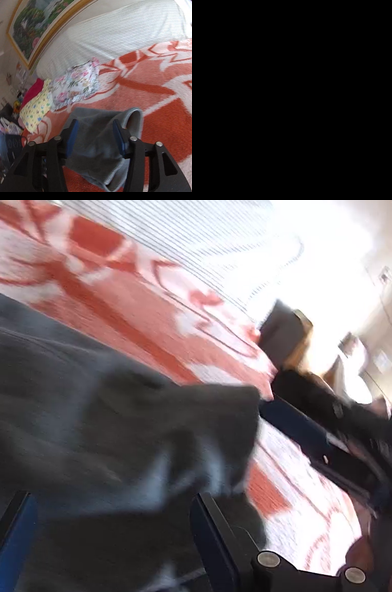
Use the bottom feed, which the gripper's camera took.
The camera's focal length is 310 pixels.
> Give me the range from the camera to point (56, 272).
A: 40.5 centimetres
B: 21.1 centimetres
A
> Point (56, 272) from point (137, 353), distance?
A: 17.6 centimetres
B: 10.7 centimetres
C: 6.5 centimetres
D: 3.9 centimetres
A
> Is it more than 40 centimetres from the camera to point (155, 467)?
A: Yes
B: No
B
